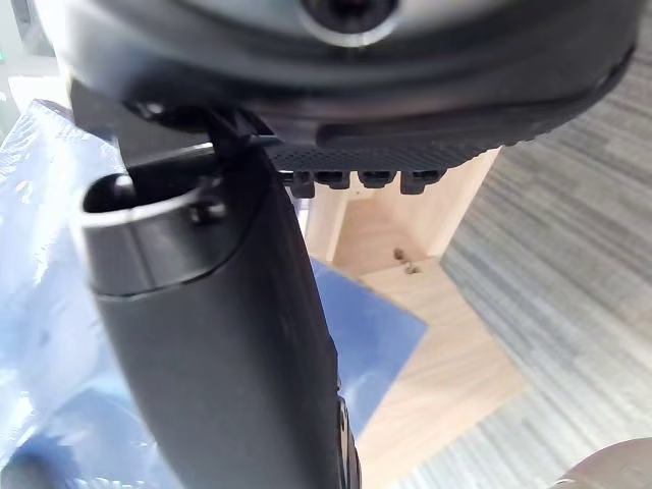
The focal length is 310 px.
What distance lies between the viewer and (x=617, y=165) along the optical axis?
0.579 metres

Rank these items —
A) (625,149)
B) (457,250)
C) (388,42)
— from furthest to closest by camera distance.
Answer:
(457,250), (625,149), (388,42)

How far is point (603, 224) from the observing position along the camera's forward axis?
61.2 centimetres

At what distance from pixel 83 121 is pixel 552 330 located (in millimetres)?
904

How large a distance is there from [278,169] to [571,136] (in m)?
0.793

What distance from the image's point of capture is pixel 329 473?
0.221ft

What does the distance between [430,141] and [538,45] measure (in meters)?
0.022

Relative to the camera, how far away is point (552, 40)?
39 millimetres

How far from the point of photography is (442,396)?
735 millimetres

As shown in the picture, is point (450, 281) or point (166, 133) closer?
point (166, 133)

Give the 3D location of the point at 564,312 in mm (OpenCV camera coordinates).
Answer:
(528, 139, 697)

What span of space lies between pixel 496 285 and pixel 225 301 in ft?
3.034

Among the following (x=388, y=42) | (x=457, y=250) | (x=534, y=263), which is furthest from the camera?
(x=457, y=250)

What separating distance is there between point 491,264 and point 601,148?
1.169ft

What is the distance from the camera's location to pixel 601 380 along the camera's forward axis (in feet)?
2.131

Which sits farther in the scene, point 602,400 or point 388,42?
point 602,400

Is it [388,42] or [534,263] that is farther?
[534,263]

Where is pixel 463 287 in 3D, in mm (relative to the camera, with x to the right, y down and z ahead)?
(400, 113, 942)

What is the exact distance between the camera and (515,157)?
75.0cm

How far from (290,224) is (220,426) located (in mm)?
36

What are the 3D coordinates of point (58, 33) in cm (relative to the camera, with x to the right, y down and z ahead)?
(-3.5, -2.8, 3.8)

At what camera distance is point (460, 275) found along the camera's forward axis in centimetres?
93.9

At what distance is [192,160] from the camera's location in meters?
0.046
